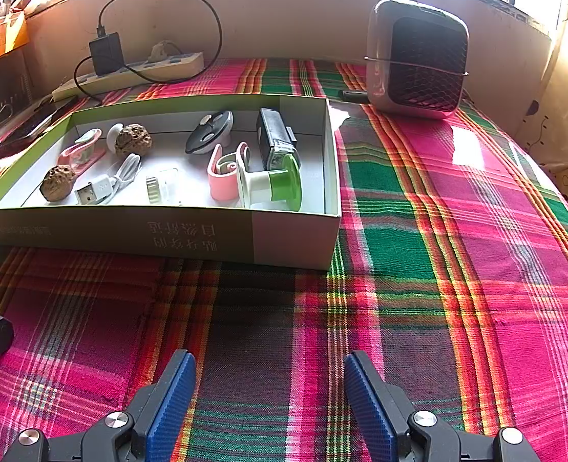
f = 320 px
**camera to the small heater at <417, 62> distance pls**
26.8 cm.

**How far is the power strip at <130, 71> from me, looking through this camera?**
39.3 cm.

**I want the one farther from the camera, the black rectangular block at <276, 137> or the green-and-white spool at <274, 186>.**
The black rectangular block.

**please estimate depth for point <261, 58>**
49.6 cm.

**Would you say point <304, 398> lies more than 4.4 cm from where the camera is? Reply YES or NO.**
YES.

